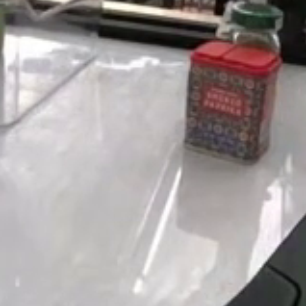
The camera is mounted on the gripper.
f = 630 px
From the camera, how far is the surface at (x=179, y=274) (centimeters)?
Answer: It's 37.3cm away.
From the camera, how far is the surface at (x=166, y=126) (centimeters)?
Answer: It's 55.1cm away.
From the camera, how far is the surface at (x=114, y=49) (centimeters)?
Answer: It's 72.2cm away.
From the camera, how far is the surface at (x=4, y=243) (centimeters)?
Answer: It's 39.8cm away.
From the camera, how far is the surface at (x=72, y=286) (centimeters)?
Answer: It's 36.3cm away.
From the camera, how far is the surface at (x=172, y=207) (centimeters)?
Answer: It's 43.7cm away.
